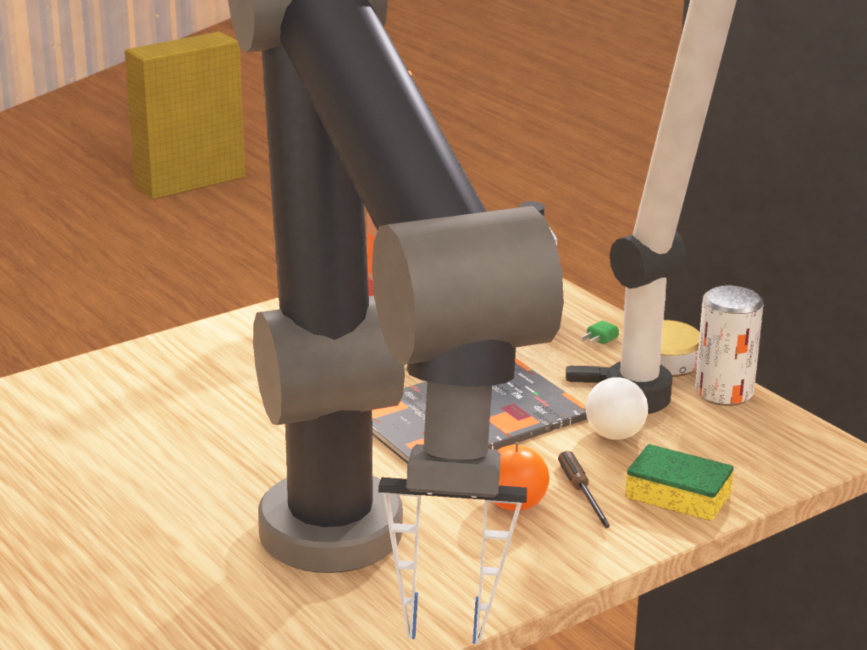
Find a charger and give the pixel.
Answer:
[601, 333]

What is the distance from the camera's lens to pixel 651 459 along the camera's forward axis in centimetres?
175.5

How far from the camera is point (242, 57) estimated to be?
6.074 meters

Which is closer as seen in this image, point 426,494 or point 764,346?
point 426,494

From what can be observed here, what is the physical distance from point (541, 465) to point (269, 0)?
1.819 feet

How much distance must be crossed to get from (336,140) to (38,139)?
162.49 inches

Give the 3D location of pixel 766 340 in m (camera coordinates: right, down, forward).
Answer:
(0.477, 0.022, 2.452)

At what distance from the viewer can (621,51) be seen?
6.177m

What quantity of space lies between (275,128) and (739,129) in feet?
3.456

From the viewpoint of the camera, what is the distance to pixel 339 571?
5.335 feet

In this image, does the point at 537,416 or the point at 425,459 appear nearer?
the point at 425,459

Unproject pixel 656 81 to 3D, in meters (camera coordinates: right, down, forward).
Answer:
(0.765, -0.834, 5.876)

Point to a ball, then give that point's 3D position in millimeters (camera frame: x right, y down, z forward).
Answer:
[616, 408], at (194, 88, 1817)

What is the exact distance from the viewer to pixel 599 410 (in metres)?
1.825

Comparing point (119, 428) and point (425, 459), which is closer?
point (425, 459)

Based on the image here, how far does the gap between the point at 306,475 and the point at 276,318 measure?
0.160 meters

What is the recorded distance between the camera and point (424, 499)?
1.746m

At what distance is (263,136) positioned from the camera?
17.589 feet

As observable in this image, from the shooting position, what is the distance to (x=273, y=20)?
143.8cm
